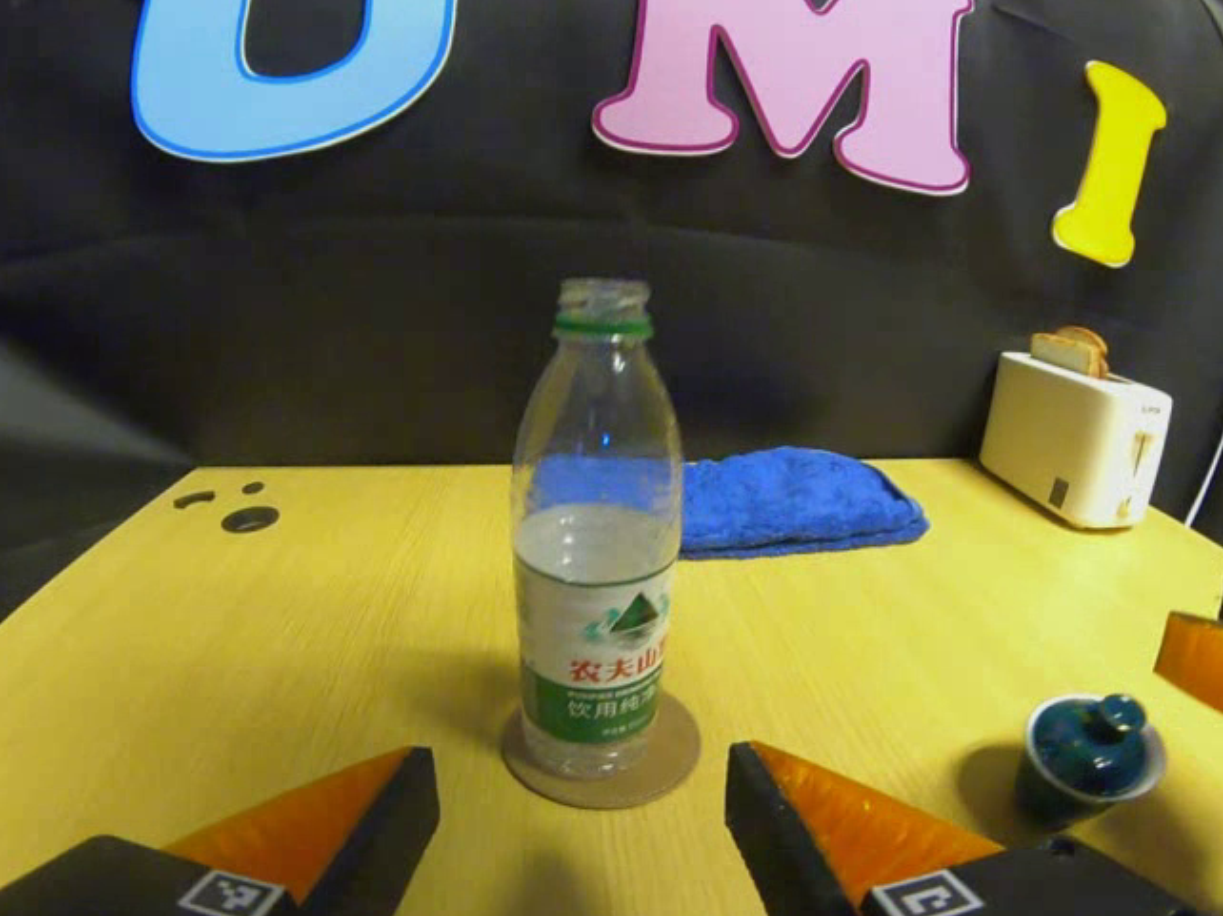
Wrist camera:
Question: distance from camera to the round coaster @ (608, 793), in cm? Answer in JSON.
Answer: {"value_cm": 23.4}

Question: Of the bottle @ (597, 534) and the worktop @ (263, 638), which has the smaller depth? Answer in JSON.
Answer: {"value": "bottle"}

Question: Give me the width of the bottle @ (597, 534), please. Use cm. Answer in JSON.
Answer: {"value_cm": 5.4}

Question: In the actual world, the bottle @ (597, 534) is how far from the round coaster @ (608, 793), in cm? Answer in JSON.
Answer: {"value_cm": 14.1}

